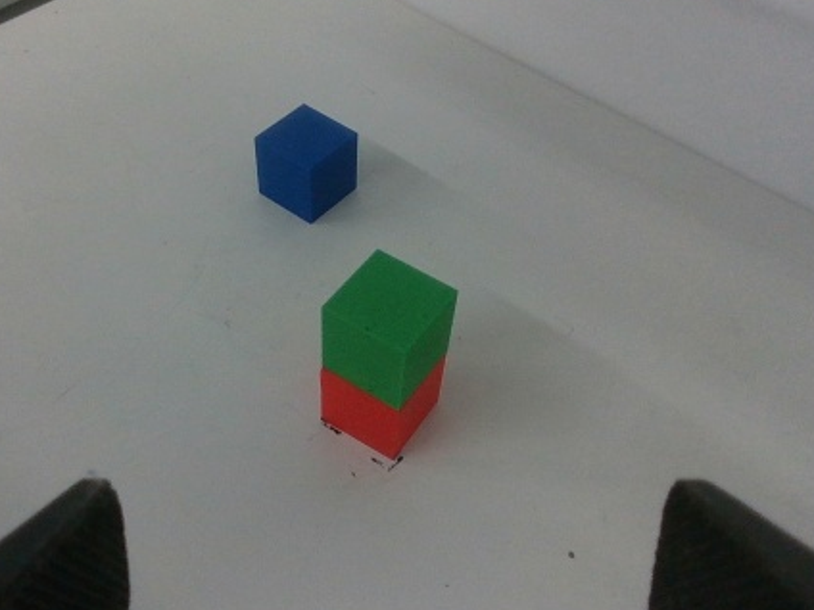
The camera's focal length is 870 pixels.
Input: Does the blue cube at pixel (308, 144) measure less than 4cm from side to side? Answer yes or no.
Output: No
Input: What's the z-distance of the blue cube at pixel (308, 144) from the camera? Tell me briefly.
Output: The distance from the camera to the blue cube at pixel (308, 144) is 58.2cm.
